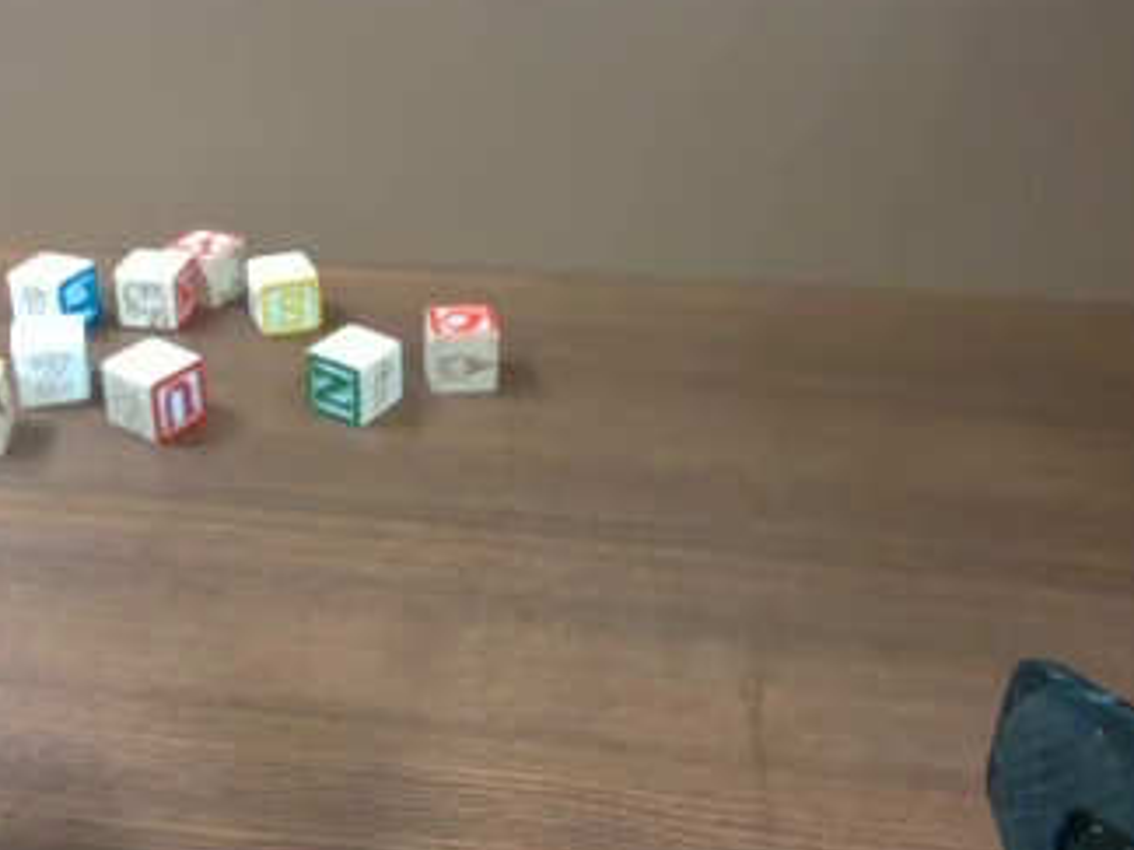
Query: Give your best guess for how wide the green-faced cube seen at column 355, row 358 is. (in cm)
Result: 3.9
